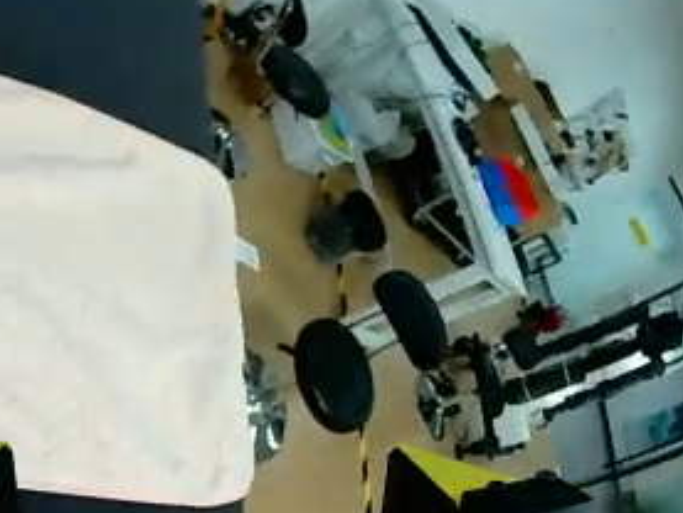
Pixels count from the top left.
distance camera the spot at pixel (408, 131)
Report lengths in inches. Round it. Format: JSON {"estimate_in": 107}
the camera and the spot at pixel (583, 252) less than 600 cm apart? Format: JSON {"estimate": true}
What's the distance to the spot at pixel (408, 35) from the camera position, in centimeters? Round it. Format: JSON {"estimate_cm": 203}
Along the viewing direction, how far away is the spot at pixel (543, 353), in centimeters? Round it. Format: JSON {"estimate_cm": 252}
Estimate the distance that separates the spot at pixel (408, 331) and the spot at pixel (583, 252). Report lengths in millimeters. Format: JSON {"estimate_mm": 3624}
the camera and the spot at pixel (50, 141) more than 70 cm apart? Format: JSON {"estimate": false}
